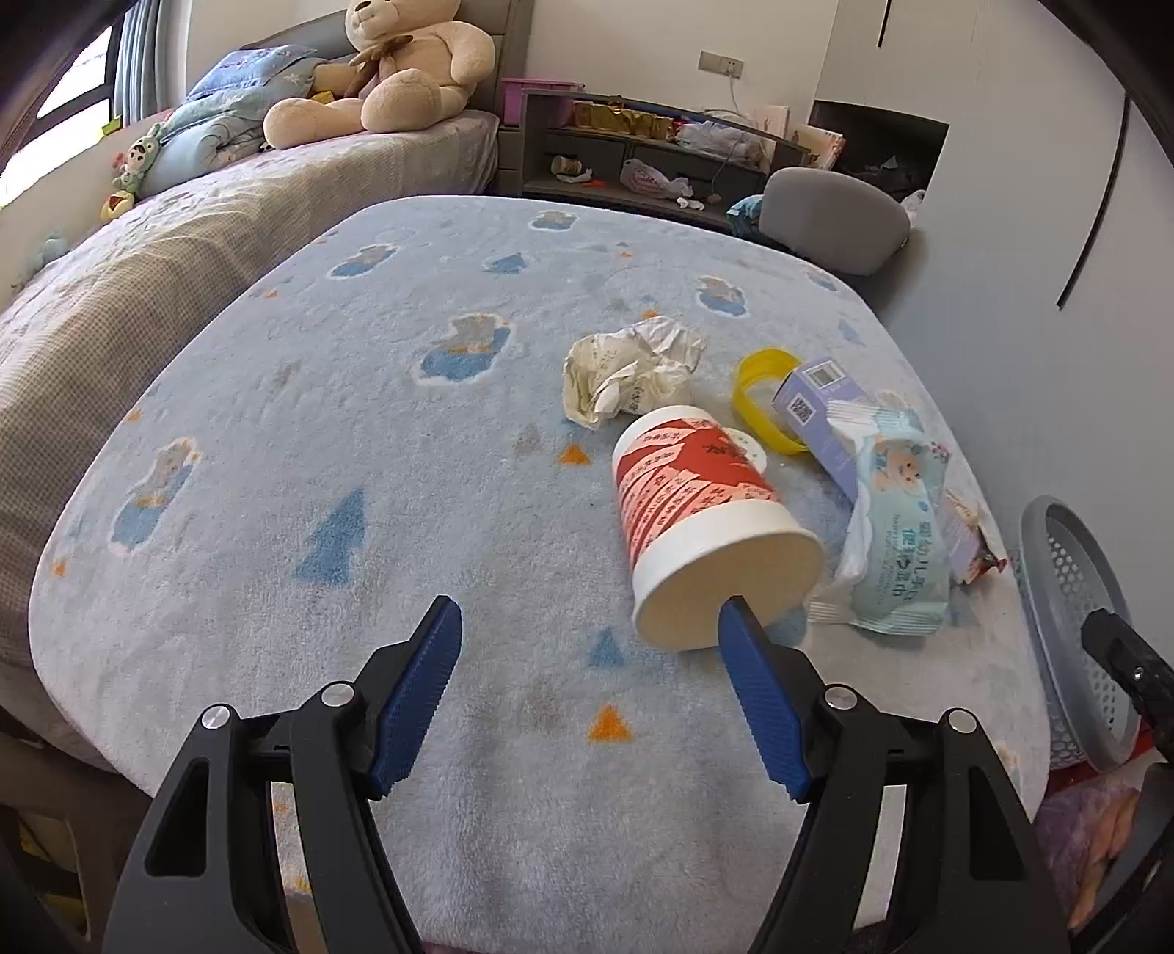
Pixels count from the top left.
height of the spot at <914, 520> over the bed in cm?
5.1
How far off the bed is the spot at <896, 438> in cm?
6.7
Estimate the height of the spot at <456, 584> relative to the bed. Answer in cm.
0.0
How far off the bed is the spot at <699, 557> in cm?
5.9
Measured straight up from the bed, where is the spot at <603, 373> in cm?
2.8
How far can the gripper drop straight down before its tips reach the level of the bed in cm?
4.2
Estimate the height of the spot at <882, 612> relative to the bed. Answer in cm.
1.5
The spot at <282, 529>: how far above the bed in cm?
0.0
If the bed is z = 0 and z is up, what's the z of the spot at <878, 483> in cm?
5.4
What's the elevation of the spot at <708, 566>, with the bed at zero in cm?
5.5
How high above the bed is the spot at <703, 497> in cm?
5.9
